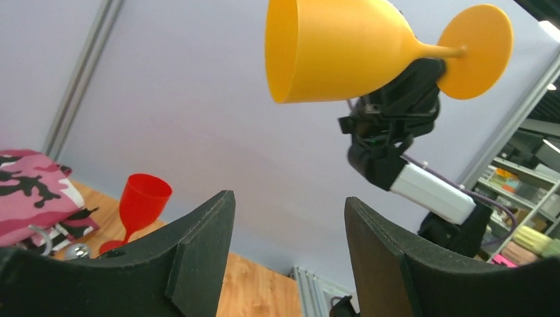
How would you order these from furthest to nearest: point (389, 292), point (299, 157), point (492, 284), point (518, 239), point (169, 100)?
1. point (518, 239)
2. point (299, 157)
3. point (169, 100)
4. point (389, 292)
5. point (492, 284)

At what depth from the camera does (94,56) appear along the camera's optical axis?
707mm

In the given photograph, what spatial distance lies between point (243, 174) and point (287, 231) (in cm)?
21.8

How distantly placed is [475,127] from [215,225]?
3.004ft

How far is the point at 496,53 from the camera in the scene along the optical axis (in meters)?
0.22

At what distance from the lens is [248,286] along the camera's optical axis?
723 millimetres

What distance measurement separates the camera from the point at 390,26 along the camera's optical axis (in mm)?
183

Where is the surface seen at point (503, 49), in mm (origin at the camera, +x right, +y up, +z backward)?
(167, 81, -218)

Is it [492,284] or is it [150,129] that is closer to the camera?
[492,284]

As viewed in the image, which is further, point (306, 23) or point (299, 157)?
point (299, 157)

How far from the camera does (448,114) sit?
804 millimetres

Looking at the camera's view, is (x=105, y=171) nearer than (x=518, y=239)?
Yes

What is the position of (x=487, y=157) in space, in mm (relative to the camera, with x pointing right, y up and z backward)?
(586, 3, -828)

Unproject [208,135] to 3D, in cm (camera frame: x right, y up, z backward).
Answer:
(-18.6, 6.1, -79.3)

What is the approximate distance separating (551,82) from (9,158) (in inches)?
48.83

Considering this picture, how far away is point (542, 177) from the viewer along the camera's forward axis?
3.58 m

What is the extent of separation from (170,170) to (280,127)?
0.32m

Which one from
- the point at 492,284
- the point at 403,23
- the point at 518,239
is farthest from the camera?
the point at 518,239

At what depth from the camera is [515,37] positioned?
75.0 centimetres

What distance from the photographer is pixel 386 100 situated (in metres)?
0.33

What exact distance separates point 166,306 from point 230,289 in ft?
2.22

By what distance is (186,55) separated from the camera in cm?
73.3

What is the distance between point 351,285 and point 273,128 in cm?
57.3
